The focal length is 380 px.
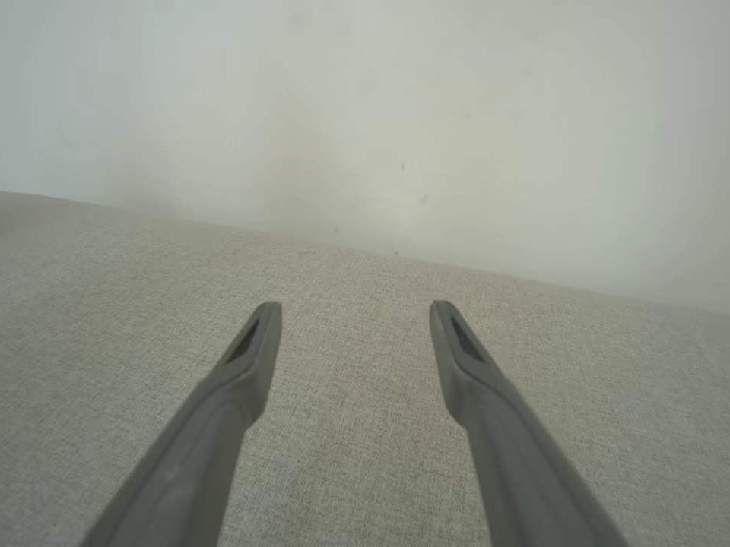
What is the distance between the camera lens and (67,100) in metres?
0.519

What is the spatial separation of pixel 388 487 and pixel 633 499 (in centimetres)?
11.1

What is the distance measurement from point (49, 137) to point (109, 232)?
387 millimetres

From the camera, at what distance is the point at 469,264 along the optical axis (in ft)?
1.646

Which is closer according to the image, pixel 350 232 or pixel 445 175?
pixel 445 175

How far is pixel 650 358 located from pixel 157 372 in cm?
30.7

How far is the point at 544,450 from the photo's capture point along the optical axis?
0.061 metres

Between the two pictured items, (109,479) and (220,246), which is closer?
(109,479)

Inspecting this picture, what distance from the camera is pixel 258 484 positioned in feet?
0.530

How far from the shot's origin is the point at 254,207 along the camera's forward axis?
21.33 inches

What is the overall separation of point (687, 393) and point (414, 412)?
0.170 m

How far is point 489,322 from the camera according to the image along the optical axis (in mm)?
261

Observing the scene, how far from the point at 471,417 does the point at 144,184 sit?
25.00 inches

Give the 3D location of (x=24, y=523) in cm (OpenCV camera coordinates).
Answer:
(-13.8, 10.2, 14.4)

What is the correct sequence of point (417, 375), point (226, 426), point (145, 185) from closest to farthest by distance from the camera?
point (226, 426) → point (417, 375) → point (145, 185)

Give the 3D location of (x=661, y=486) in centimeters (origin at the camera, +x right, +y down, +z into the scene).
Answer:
(14.0, 10.1, 17.0)

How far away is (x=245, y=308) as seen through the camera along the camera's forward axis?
0.837 feet

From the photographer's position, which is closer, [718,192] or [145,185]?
[718,192]

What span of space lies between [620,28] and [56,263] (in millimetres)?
524

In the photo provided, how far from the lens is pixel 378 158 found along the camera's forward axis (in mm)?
454

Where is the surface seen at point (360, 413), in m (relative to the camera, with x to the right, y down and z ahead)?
(-0.003, 0.072, 0.193)

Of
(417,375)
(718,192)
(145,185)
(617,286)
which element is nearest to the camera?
(417,375)

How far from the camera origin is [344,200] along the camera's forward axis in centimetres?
49.8
